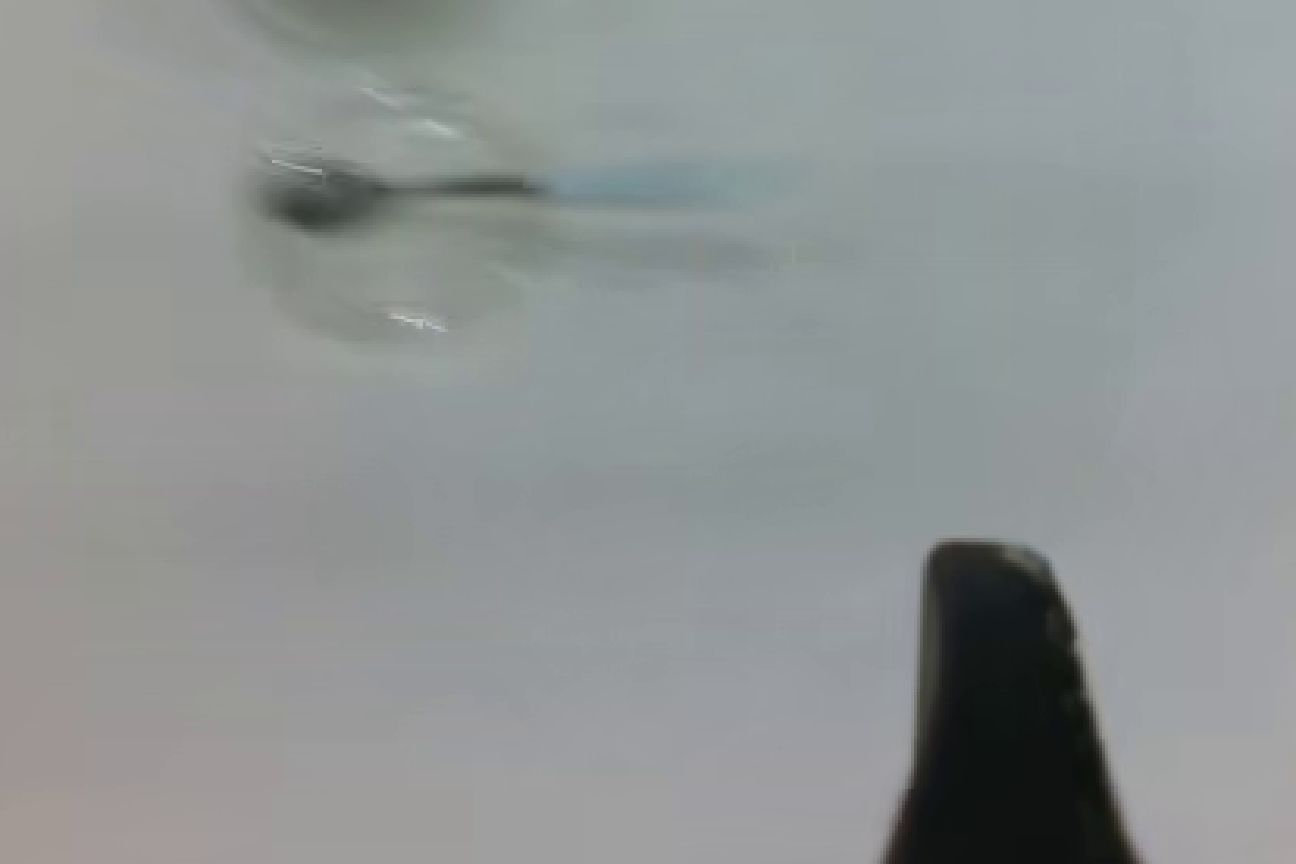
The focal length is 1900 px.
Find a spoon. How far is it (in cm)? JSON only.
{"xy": [314, 192], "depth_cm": 42.9}
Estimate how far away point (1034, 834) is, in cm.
9.1
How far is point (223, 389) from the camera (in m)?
0.404
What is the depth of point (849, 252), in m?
0.420
